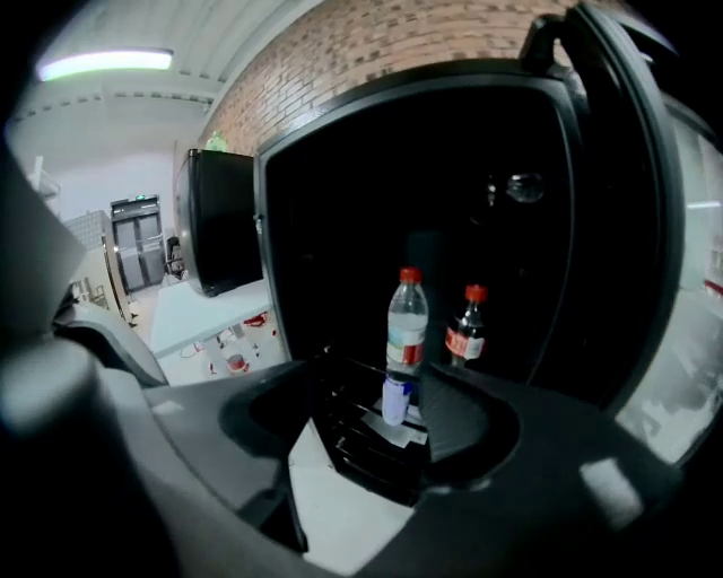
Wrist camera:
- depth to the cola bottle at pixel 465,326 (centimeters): 20.1
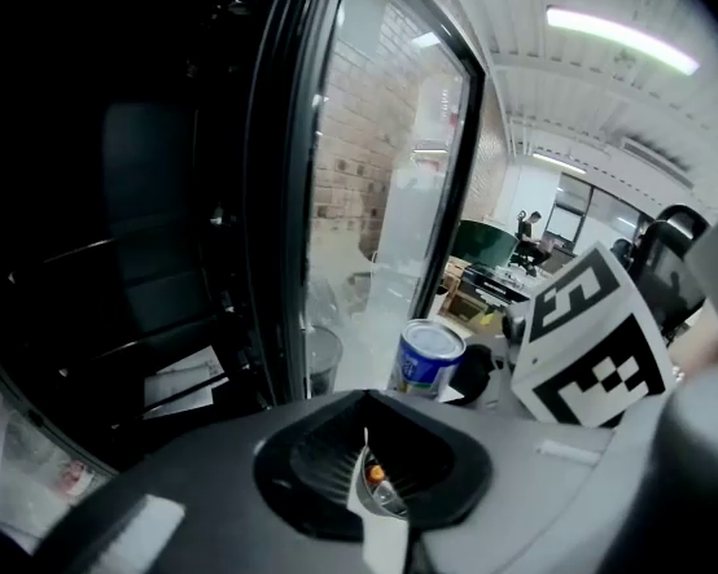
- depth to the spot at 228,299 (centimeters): 28.8
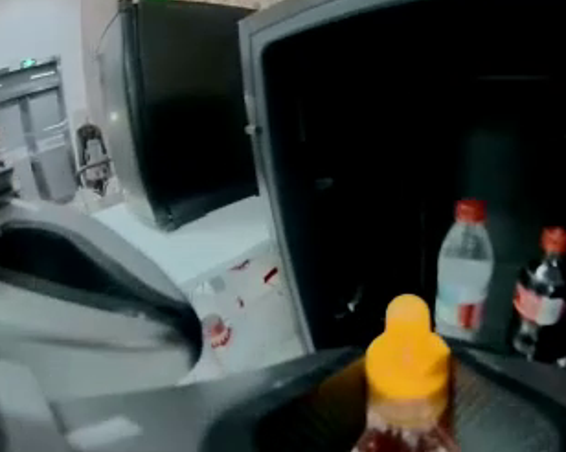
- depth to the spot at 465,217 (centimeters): 23.6
